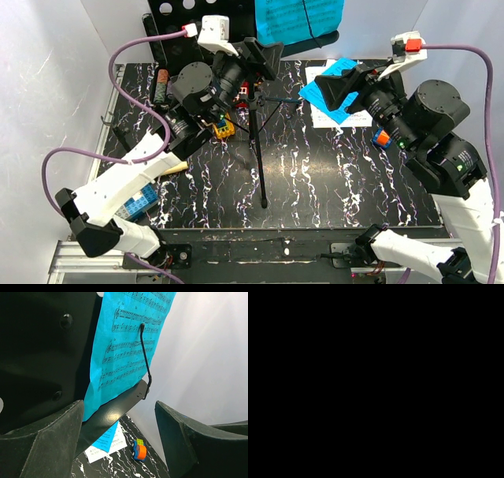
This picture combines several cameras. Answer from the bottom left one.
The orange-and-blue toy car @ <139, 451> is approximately 65 millimetres in width.
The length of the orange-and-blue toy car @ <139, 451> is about 102 millimetres.
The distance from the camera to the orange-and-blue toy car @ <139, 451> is 692 millimetres.
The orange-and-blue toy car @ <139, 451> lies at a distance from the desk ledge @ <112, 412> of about 544 millimetres.
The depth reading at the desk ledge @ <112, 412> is 223 millimetres.
